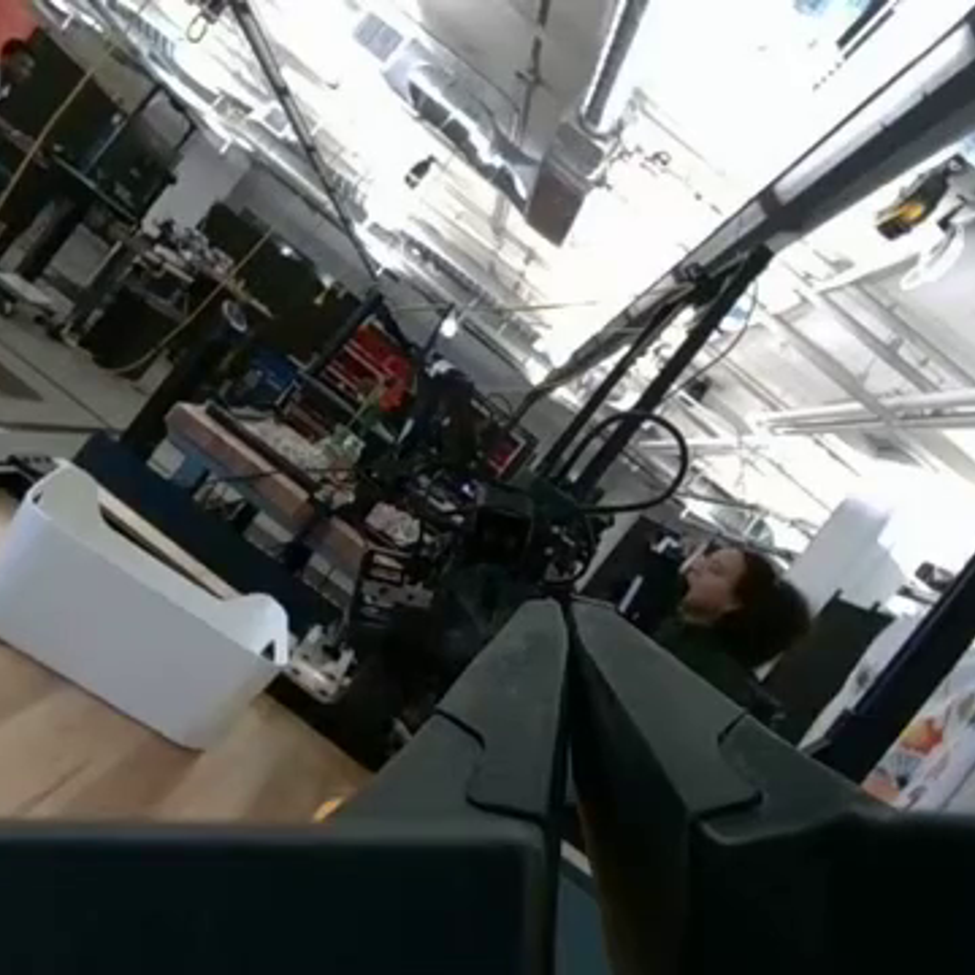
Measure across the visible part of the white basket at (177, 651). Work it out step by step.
Physical span ≈ 18.1 cm
Edge pixels: (5, 531), (252, 698)
Span in pixels = √((252 - 5)² + (698 - 531)²) = 298 px
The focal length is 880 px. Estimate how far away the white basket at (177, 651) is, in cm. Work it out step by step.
Depth = focal length · physical span / span in pixels = 880 · 18.1 / 298 = 53.4 cm
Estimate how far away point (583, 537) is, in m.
0.704
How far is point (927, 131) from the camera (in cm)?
202.9
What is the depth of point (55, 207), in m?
4.750
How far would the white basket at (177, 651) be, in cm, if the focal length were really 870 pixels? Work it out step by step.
Depth = focal length · physical span / span in pixels = 870 · 18.1 / 298 = 52.8 cm
